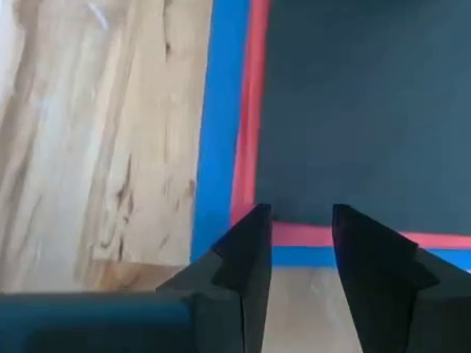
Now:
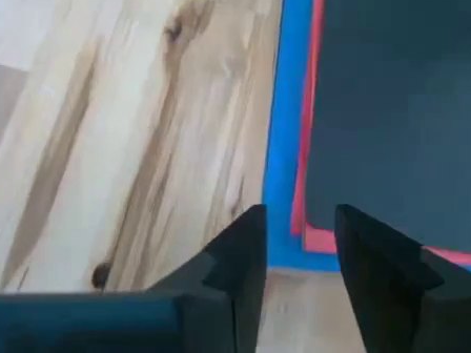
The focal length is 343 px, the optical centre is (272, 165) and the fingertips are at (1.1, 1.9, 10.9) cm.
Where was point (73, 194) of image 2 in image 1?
out of view
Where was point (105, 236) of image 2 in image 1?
out of view
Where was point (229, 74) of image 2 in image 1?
[107, 25]
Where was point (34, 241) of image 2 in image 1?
out of view
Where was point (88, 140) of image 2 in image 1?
out of view
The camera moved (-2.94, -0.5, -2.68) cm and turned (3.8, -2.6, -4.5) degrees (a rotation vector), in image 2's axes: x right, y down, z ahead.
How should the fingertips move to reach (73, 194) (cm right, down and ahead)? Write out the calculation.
In image 1: out of view, so can't triangulate
Depth ~ 12.8 cm
Right of the camera = (x - centre x) * depth / focal length = (73 - 272) * 12.8 / 343 = -7.4 cm
Down from the camera = (y - centre y) * depth / focal length = (194 - 165) * 12.8 / 343 = 1.1 cm
Offset = (right, down, depth) - fingertips = (-7.4, 1.1, 12.8) - (1.1, 1.9, 10.9) = (-8.5, -0.8, 1.9) cm
Between the fingers? no
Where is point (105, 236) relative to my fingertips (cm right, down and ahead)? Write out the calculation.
In image 1: out of view, so can't triangulate
Depth ~ 12.8 cm
Right of the camera = (x - centre x) * depth / focal length = (105 - 272) * 12.8 / 343 = -6.2 cm
Down from the camera = (y - centre y) * depth / focal length = (236 - 165) * 12.8 / 343 = 2.6 cm
Offset = (right, down, depth) - fingertips = (-6.2, 2.6, 12.8) - (1.1, 1.9, 10.9) = (-7.3, 0.7, 1.9) cm
Between the fingers? no
